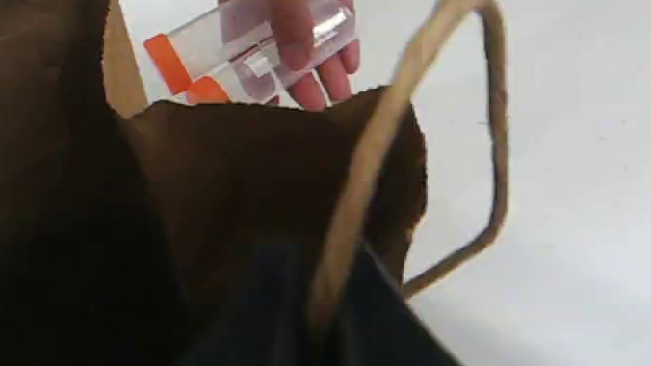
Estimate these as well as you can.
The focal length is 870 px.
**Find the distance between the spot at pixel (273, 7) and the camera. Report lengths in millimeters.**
430

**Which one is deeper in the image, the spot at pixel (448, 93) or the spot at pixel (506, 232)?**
spot at pixel (448, 93)

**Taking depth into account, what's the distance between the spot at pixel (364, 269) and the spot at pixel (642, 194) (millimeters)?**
481

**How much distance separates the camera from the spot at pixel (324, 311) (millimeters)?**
100

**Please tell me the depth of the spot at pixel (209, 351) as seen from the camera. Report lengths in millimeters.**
86

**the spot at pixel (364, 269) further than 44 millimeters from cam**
Yes.

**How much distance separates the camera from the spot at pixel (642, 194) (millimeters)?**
549

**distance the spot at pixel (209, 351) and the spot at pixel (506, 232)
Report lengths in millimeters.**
463

